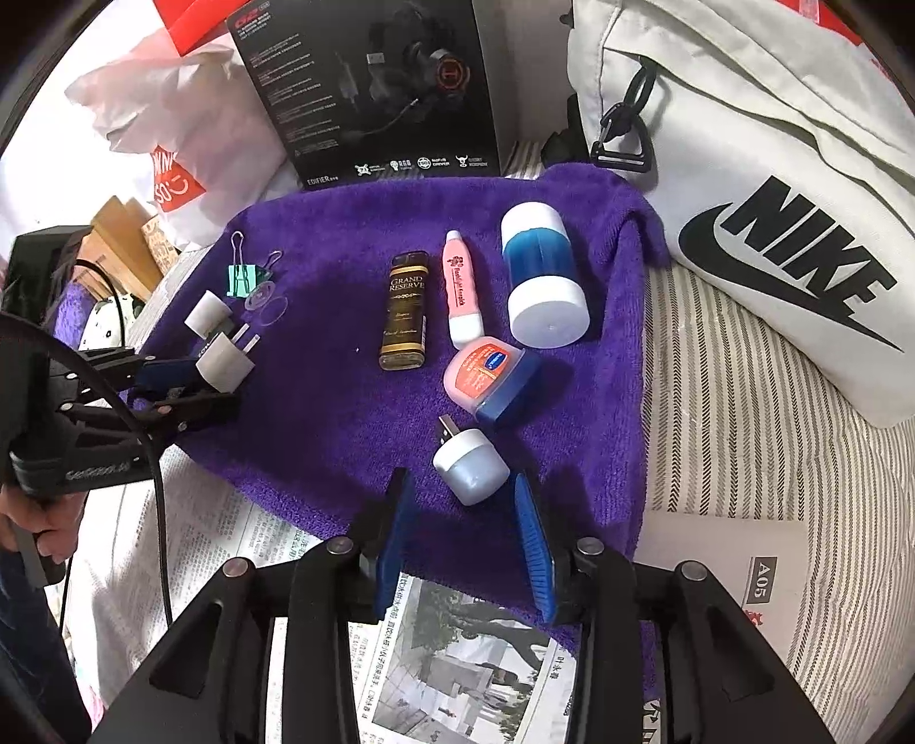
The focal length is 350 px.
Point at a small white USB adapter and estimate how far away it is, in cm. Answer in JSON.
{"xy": [472, 464], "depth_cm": 12.4}
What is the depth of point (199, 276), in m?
0.230
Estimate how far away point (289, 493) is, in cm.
12.0
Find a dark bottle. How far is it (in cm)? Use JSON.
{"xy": [406, 309], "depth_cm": 17.9}
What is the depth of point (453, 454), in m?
0.126
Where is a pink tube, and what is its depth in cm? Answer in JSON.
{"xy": [461, 286], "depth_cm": 17.8}
